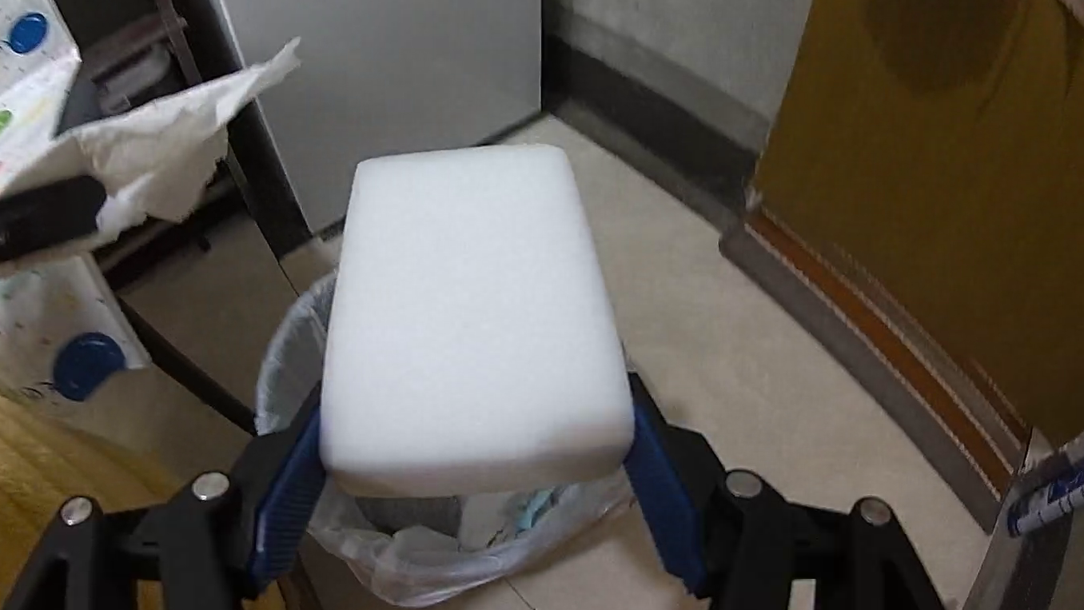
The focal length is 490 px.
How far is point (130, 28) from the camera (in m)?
0.68
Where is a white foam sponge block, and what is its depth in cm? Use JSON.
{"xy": [467, 305], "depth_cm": 11.5}
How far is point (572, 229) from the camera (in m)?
0.13
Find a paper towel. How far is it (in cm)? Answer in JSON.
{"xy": [172, 145], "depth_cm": 11.9}
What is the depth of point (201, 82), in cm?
62.6
